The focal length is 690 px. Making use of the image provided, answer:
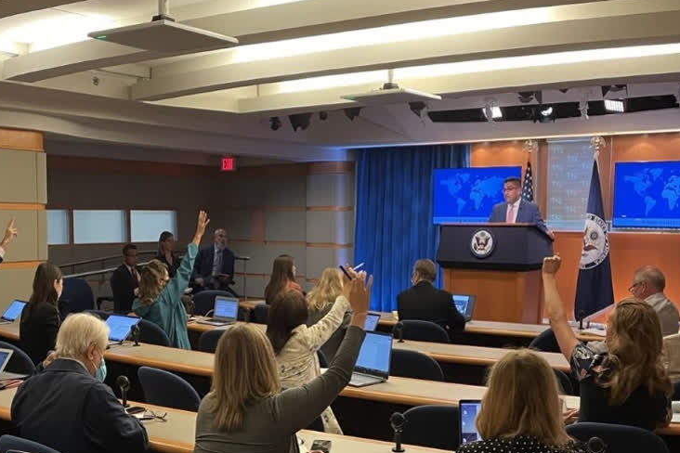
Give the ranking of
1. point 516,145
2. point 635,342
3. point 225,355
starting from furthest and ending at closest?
point 516,145 > point 635,342 > point 225,355

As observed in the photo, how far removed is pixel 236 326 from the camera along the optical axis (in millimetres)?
2519

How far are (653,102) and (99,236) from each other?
29.8 feet

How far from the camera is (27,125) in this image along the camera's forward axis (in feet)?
25.4

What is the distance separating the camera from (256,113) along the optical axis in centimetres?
844

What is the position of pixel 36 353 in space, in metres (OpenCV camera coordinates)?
(-2.05, 0.86, 4.67)

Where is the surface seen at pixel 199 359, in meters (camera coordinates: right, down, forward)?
(-1.02, 0.97, 5.02)

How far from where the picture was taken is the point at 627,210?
8933mm

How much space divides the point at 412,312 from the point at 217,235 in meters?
5.53

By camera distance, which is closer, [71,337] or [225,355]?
[225,355]

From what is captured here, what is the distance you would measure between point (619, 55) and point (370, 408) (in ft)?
13.3

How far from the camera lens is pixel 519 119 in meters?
9.72

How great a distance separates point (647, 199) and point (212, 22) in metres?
6.27

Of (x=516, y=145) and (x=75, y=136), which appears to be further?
(x=516, y=145)

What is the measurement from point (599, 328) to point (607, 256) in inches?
74.6

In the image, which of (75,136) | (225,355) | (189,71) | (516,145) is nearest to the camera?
(225,355)

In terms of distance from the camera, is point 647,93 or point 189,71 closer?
point 189,71

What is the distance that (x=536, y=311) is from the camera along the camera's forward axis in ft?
24.6

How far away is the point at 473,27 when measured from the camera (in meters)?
5.45

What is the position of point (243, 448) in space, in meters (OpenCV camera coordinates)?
(-0.32, 0.75, 2.33)

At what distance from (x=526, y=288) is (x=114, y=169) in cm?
778

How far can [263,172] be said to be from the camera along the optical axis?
13103 millimetres

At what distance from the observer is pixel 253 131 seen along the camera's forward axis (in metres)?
10.1
